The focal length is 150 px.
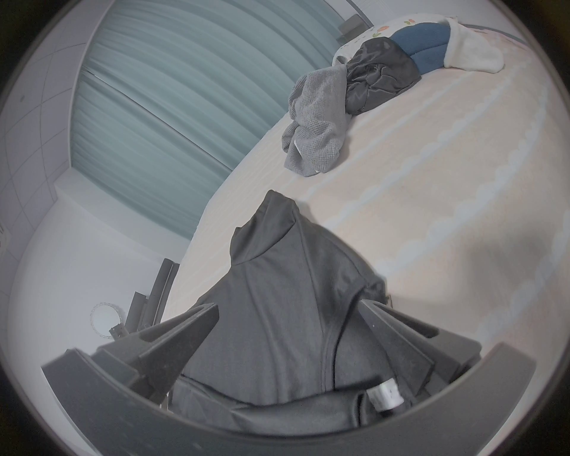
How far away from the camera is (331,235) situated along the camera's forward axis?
0.529ft

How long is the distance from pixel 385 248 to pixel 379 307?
2.38 inches

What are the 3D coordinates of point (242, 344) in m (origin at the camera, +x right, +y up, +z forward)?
(-0.057, -0.158, 0.176)

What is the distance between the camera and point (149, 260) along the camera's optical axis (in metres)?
1.85

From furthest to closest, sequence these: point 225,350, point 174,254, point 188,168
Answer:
point 174,254 > point 188,168 > point 225,350

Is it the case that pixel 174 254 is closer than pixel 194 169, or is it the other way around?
pixel 194 169

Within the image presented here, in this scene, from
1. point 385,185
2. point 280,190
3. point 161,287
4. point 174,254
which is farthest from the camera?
point 174,254

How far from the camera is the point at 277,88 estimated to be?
3.300 feet

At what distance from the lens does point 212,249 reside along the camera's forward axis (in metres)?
0.50

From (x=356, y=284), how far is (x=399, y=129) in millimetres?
210

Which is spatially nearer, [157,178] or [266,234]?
[266,234]

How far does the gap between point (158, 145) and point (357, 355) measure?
2.12 meters

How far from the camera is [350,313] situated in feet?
0.36

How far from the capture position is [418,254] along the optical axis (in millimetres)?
95

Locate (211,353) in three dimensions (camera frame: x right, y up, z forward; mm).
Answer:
(-132, -226, 213)

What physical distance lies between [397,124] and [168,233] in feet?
9.45

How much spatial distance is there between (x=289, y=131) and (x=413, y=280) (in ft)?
1.21

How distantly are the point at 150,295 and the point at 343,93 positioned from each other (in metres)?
2.76

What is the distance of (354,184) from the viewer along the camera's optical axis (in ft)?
0.58

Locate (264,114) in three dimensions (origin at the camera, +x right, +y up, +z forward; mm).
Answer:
(-181, 1000, 1159)

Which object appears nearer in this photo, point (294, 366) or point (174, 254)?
point (294, 366)

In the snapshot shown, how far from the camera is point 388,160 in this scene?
0.15 meters

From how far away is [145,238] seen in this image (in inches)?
72.08
